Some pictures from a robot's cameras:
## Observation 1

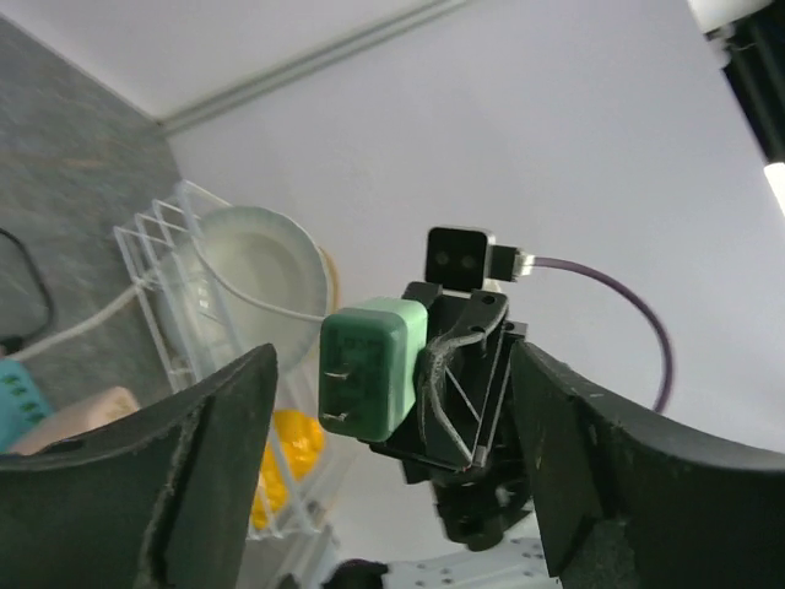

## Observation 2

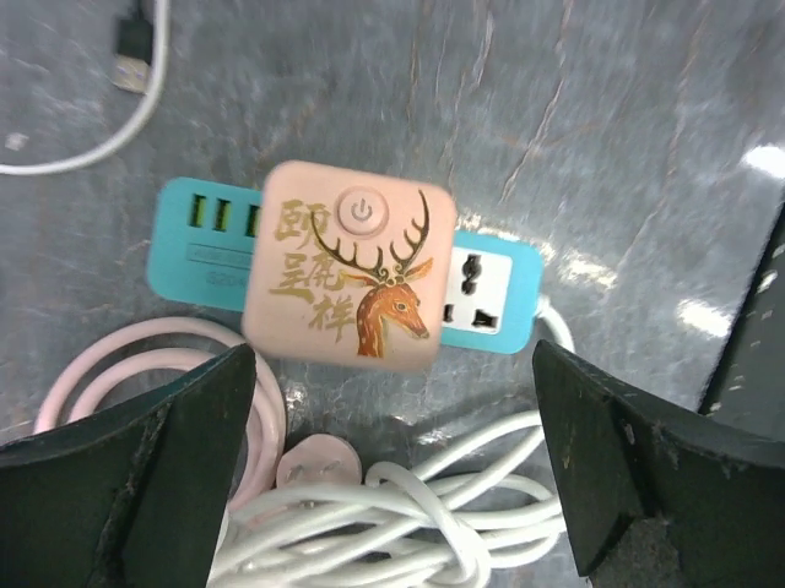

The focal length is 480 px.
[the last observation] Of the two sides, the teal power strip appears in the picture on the left.
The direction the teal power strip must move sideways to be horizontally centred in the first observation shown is right.
